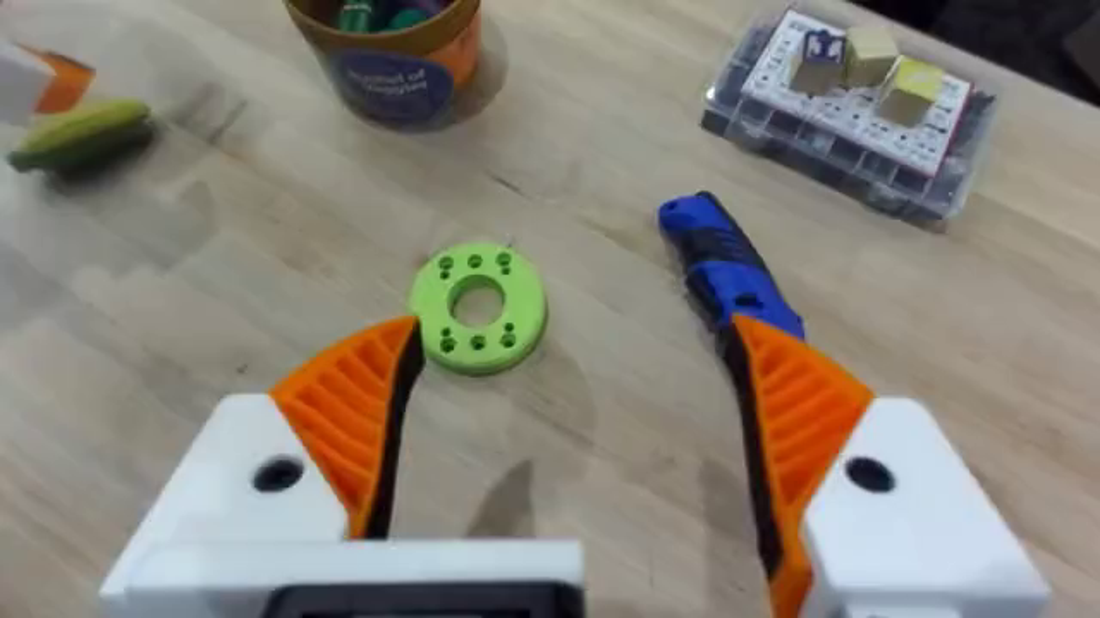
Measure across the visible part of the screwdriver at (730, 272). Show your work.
True size ≈ 4.8 cm
Edges: (695, 296), (758, 255)
Apparent size = √((758 − 695)² + (296 − 255)²) = 75 px
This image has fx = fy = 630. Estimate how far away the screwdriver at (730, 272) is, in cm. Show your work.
Distance from the camera = focal length × true size / apparent size = 630 × 4.8 / 75 = 40.3 cm
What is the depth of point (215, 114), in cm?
48.9
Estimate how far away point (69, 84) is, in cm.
36.4
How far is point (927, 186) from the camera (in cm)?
44.0
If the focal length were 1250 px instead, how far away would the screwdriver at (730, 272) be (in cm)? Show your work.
Distance from the camera = focal length × true size / apparent size = 1250 × 4.8 / 75 = 80.0 cm
